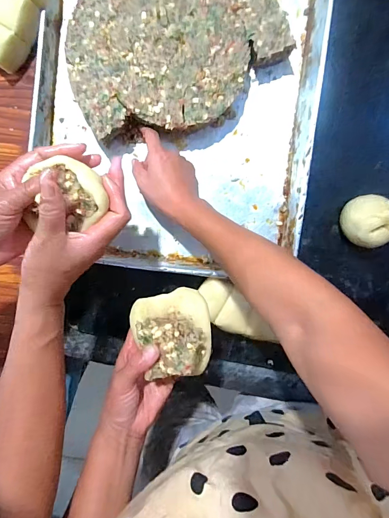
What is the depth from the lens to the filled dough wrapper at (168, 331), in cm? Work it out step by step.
Edges: (178, 288), (178, 377)
Physical span across the line of sight ≈ 10.4 cm
Apparent span = 377 - 288 = 89 px
Focal length ≈ 330 px
Depth = focal length × physical span / apparent span = 330 × 10.4 / 89 = 38.6 cm
